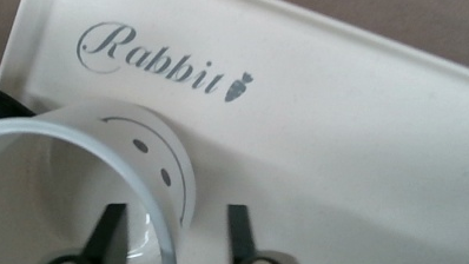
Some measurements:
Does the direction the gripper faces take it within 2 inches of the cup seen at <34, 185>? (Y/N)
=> N
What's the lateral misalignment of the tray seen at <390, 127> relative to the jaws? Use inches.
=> right: 3.8 inches
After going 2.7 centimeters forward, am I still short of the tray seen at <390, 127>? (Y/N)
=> Y
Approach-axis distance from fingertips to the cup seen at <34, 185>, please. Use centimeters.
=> 6.4 centimeters
